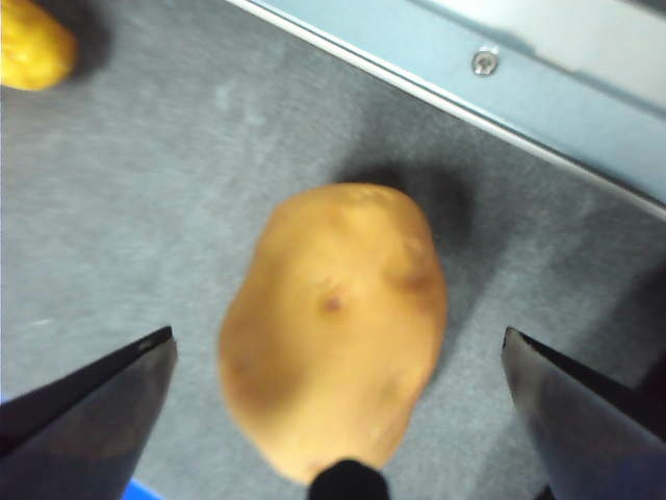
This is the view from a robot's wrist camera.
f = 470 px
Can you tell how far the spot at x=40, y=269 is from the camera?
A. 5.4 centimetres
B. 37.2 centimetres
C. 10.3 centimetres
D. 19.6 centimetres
D.
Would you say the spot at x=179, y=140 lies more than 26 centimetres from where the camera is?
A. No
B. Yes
A.
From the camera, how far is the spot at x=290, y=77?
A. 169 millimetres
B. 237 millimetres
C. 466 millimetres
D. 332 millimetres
A.
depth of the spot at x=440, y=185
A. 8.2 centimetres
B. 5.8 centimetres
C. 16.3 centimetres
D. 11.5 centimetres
C.
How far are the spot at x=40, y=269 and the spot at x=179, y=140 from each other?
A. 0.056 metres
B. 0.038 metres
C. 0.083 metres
C.
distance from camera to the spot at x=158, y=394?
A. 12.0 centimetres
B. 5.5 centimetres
A.
